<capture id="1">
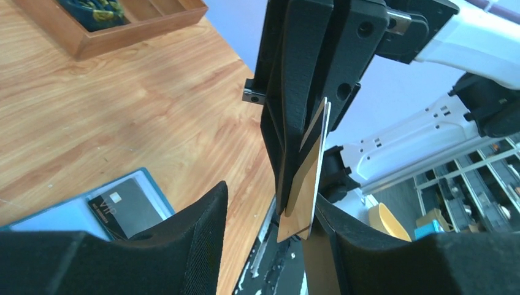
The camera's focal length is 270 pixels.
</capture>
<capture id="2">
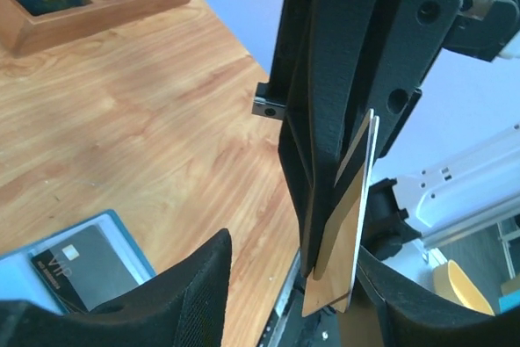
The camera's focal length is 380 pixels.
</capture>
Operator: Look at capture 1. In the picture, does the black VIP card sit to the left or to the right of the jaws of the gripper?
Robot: Left.
